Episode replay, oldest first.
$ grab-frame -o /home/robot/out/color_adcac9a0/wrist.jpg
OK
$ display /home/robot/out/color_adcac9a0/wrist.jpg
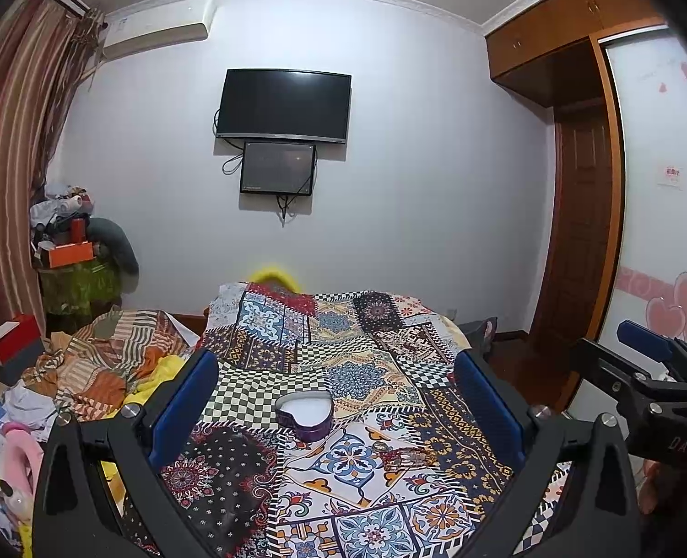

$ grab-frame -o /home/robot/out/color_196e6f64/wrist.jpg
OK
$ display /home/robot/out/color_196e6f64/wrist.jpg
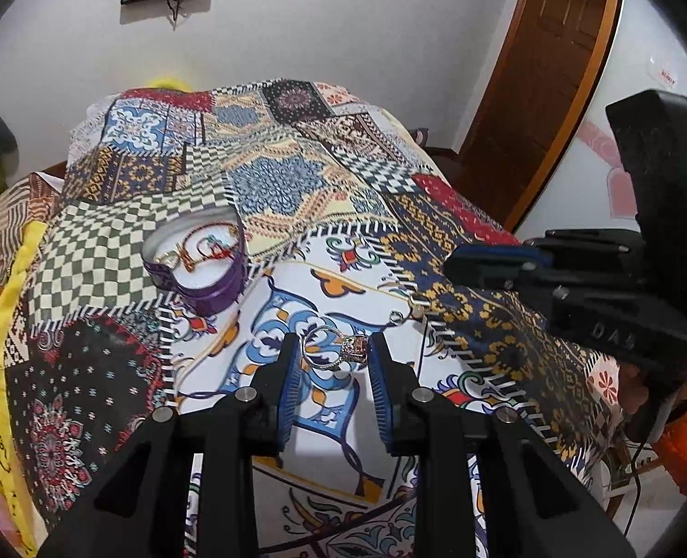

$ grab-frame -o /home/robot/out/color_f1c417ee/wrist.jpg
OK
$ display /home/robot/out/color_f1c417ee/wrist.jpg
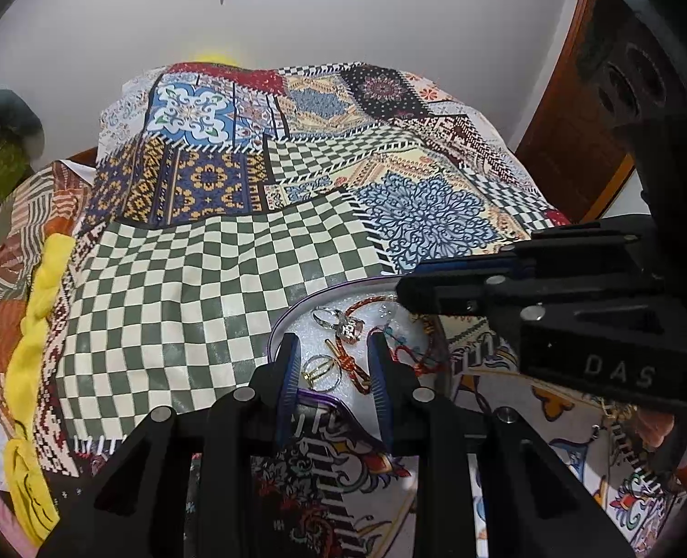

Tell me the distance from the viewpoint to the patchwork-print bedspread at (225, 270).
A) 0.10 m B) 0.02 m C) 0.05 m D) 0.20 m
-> D
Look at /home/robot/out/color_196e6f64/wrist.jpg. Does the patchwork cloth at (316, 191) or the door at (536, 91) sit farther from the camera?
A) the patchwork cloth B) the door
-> B
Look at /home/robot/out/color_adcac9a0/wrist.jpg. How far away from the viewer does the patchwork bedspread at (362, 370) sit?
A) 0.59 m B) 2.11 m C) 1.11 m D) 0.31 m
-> A
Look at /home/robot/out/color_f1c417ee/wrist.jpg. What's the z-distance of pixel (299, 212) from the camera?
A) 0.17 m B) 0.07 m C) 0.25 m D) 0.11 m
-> C
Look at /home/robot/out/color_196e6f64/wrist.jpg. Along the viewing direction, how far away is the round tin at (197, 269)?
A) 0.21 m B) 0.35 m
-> A
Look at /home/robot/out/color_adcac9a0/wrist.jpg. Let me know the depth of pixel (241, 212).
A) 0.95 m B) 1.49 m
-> B
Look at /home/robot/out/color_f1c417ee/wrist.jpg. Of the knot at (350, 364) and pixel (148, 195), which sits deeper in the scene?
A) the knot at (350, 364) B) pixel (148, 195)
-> B
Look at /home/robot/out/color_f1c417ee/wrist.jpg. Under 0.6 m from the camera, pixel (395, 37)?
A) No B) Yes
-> A
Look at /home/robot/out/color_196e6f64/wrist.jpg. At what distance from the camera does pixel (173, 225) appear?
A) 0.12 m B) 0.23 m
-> B
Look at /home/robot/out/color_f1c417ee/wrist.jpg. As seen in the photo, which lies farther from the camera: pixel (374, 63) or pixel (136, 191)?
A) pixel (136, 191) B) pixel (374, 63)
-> B
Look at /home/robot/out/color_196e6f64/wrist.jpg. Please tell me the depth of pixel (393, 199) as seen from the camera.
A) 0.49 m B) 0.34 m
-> B
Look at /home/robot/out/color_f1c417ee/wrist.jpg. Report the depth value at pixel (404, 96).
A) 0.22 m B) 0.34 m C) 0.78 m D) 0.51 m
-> D
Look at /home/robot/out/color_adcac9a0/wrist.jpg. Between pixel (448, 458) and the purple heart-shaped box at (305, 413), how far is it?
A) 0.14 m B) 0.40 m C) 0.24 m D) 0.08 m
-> C
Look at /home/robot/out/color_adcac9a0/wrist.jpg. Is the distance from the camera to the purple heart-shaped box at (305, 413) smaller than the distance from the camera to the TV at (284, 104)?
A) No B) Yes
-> B
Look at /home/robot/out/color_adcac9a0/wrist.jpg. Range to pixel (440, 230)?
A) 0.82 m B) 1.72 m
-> B
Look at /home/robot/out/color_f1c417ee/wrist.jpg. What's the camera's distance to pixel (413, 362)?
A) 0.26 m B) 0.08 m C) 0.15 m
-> C
